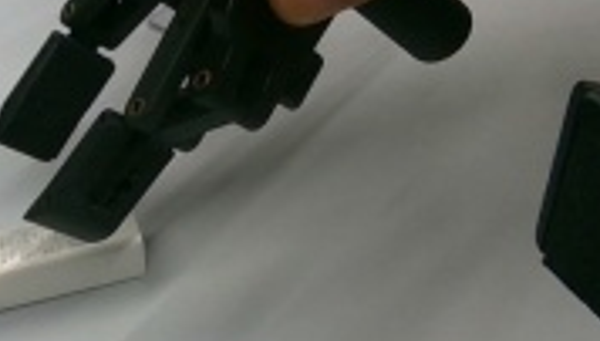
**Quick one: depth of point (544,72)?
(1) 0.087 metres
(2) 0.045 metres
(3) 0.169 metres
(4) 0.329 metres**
4

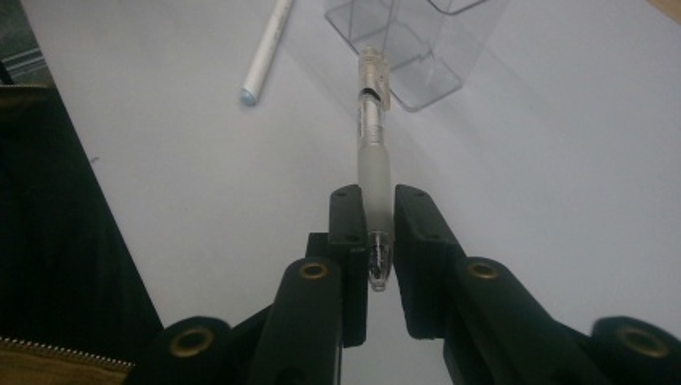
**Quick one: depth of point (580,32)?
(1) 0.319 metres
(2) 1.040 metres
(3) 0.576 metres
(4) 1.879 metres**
1

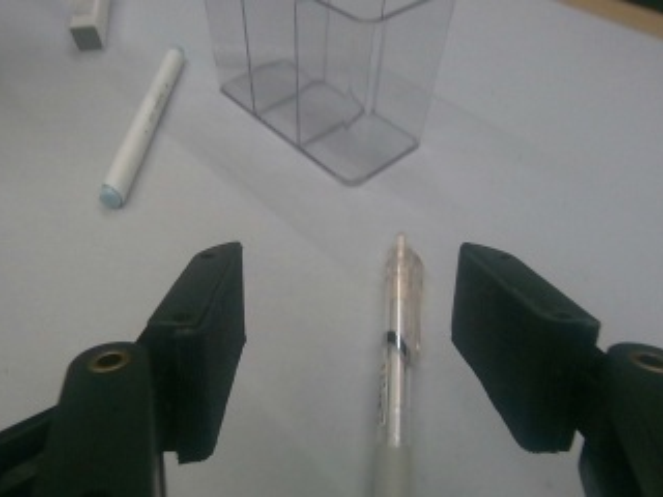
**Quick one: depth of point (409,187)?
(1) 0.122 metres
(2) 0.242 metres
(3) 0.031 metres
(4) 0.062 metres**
2

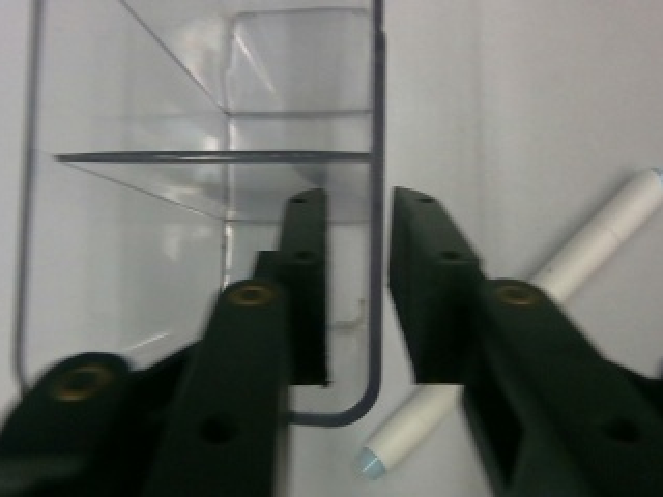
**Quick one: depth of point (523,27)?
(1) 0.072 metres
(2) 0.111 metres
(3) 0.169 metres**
3

